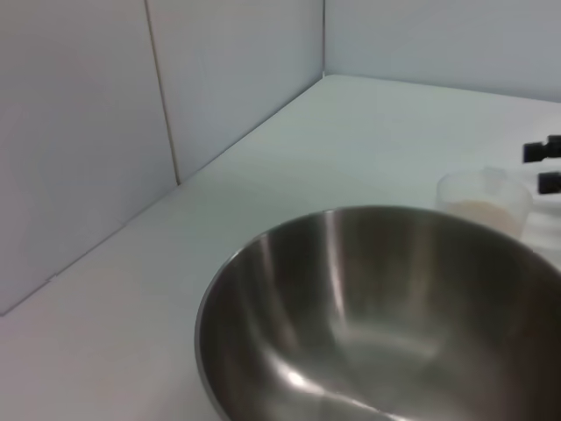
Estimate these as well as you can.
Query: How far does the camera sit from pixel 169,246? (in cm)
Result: Somewhere near 51.3 cm.
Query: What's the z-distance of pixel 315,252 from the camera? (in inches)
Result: It's roughly 15.5 in from the lens.
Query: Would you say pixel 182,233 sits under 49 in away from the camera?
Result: Yes.
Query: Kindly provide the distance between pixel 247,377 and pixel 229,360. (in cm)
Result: Around 2.3 cm.
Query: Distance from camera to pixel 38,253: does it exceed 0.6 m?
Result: No.
